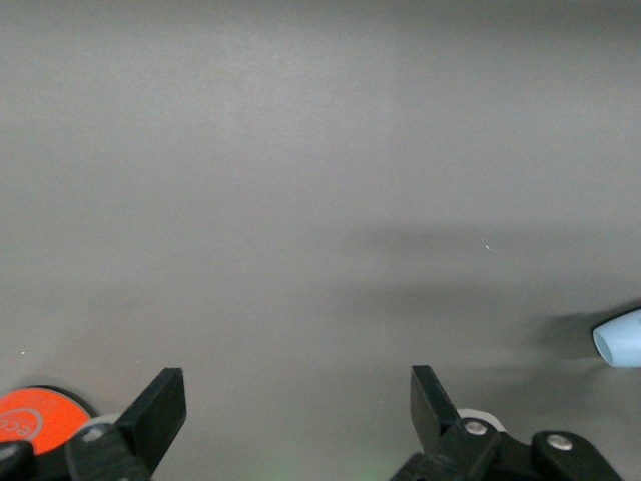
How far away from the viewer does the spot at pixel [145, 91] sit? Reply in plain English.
That's 0.503 metres.
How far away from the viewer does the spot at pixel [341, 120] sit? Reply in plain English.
That's 0.500 metres.
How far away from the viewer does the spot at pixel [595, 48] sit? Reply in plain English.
That's 0.464 metres.
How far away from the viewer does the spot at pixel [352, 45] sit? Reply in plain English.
That's 0.477 metres.
